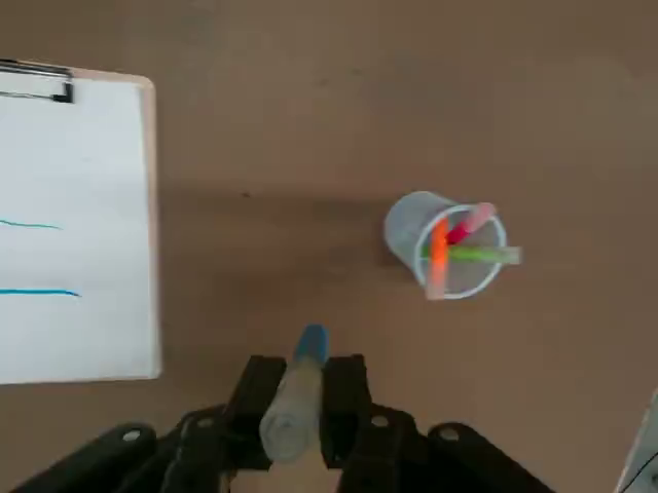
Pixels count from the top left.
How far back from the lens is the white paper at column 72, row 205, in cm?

Around 36 centimeters.

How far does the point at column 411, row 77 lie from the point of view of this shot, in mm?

I'd say 394 millimeters.

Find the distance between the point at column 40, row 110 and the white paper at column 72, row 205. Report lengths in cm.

Just about 8 centimeters.

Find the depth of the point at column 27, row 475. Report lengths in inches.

The camera is 17 inches from the point at column 27, row 475.

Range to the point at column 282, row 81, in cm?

I'd say 37 centimeters.

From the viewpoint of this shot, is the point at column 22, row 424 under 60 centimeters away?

yes

